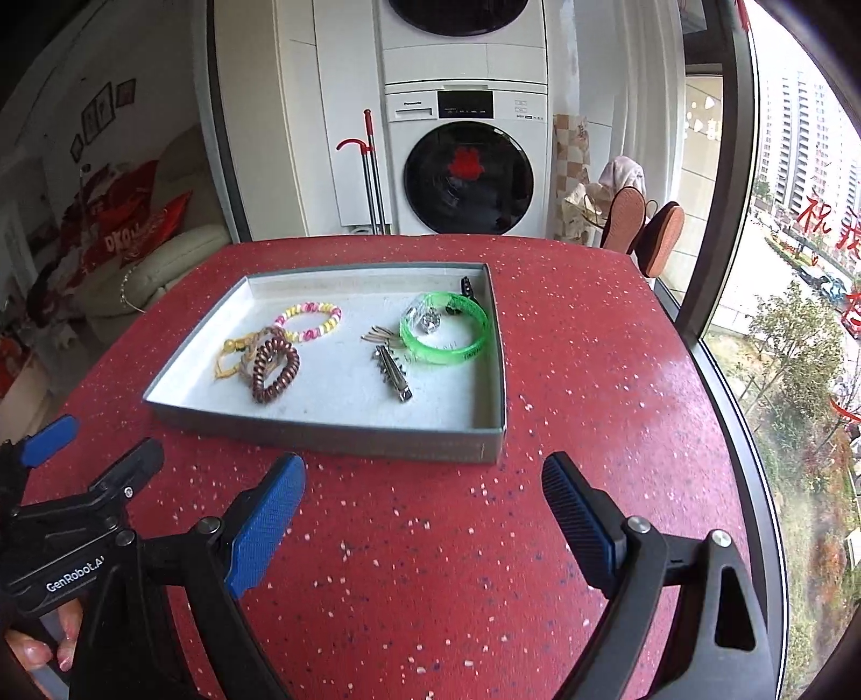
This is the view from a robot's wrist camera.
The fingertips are 7 cm off the table.
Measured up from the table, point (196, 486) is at 0 cm.
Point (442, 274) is 2 cm above the table.
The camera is 18 cm above the table.
